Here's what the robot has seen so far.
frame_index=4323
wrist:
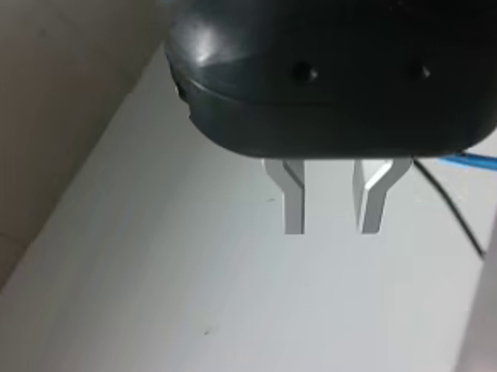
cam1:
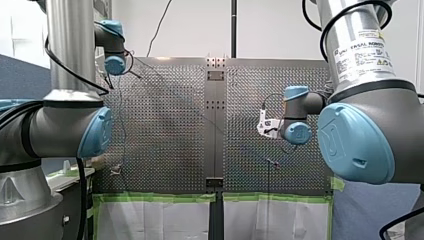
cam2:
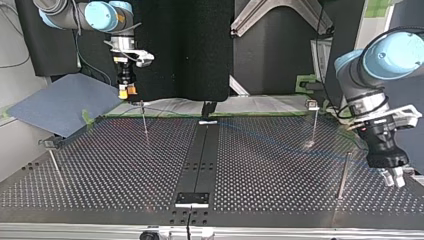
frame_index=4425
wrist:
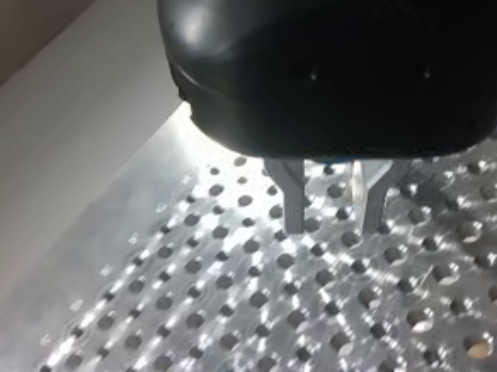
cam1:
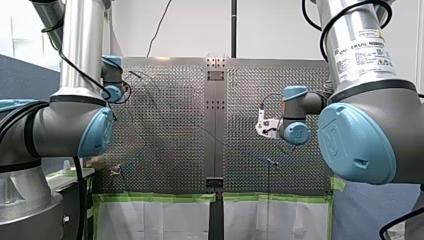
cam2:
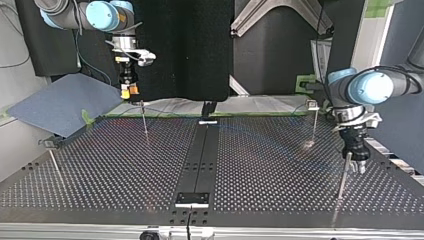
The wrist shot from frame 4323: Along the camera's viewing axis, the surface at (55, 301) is 6.1 ft out.
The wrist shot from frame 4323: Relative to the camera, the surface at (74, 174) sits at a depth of 7.8 ft.
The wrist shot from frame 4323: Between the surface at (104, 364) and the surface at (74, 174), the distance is 3.6 ft.
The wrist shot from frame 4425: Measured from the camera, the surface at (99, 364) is 0.7 ft away.
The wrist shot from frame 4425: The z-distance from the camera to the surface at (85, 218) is 0.9 ft.
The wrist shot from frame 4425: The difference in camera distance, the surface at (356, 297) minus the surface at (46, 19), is -7.2 ft.
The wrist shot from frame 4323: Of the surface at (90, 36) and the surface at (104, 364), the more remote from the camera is the surface at (90, 36).
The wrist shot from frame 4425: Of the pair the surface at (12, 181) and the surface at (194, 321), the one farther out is the surface at (12, 181).
